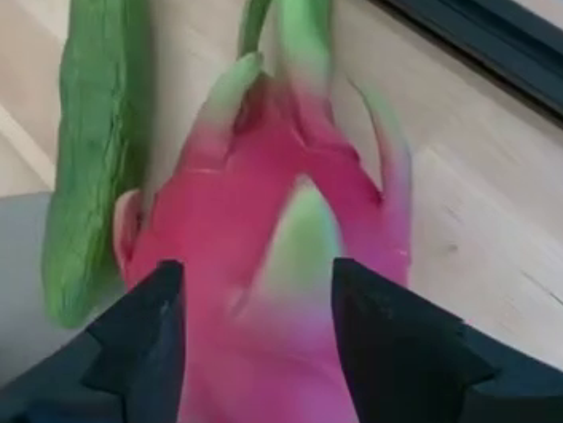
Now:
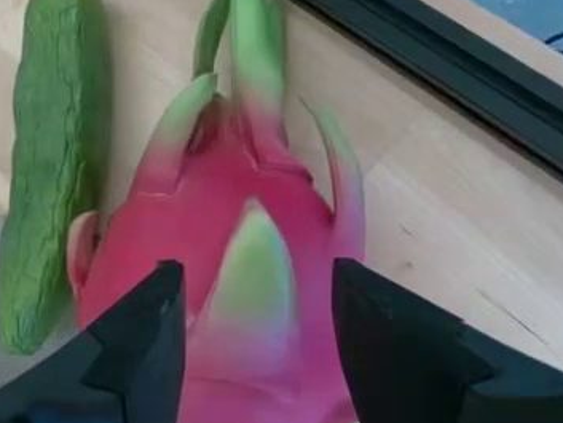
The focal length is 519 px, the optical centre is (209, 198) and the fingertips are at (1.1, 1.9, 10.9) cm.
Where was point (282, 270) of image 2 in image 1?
[332, 245]
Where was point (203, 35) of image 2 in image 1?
[248, 15]
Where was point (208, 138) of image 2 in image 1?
[254, 116]
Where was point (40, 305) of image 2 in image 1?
[85, 280]
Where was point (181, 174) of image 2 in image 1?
[229, 151]
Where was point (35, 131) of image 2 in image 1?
[81, 111]
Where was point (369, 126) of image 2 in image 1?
[417, 106]
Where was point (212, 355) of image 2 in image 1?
[259, 329]
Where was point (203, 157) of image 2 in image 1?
[250, 135]
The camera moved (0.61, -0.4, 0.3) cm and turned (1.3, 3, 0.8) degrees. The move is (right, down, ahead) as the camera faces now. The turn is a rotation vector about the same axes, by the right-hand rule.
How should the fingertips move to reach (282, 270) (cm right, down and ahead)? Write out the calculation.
In image 1: (332, 245)
Lens distortion: small
Without the rotation = (332, 245) rotated by (-1.3, -3, -0.8) degrees = (305, 255)
Parallax in x = 305 - 282 = 23 px
Pixels from centre = 305 - 209 = 96 px
Depth = (focal length * move right - pixels from centre * move ahead) / parallax = (519 * 0.61 - 96 * 0.3) / 23 = (316.59 - 28.8) / 23 = 287.79 / 23 = 12.5 cm
Right of the camera = (x - centre x) * depth / focal length = (282 - 209) * 12.5 / 519 = 1.8 cm
Down from the camera = (y - centre y) * depth / focal length = (270 - 198) * 12.5 / 519 = 1.7 cm
Offset = (right, down, depth) - fingertips = (1.8, 1.7, 12.5) - (1.1, 1.9, 10.9) = (0.7, -0.2, 1.6) cm
Between the fingers? no
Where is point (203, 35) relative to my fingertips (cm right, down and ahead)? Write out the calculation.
In image 1: (248, 15)
Lens distortion: small
Without the rotation = (248, 15) rotated by (-1.3, -3, -0.8) degrees = (218, 28)
Parallax in x = 218 - 203 = 15 px
Pixels from centre = 218 - 209 = 9 px
Depth = (focal length * move right - pixels from centre * move ahead) / parallax = (519 * 0.61 - 9 * 0.3) / 15 = (316.59 - 2.7) / 15 = 313.89 / 15 = 20.9 cm
Right of the camera = (x - centre x) * depth / focal length = (203 - 209) * 20.9 / 519 = -0.2 cm
Down from the camera = (y - centre y) * depth / focal length = (35 - 198) * 20.9 / 519 = -6.6 cm
Offset = (right, down, depth) - fingertips = (-0.2, -6.6, 20.9) - (1.1, 1.9, 10.9) = (-1.3, -8.5, 10.0) cm
Between the fingers? no
